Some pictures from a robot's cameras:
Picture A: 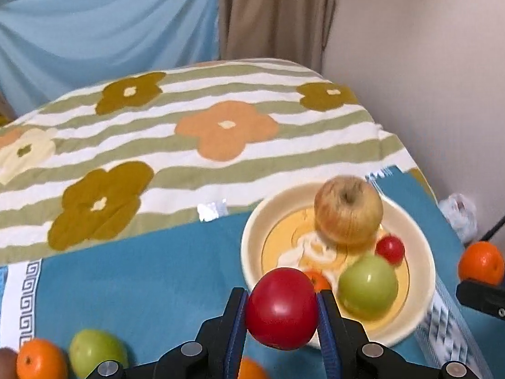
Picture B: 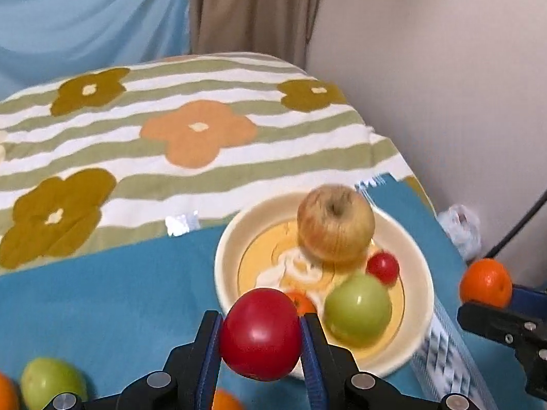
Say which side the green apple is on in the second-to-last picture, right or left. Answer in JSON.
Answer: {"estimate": "right"}
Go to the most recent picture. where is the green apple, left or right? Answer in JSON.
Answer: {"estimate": "right"}
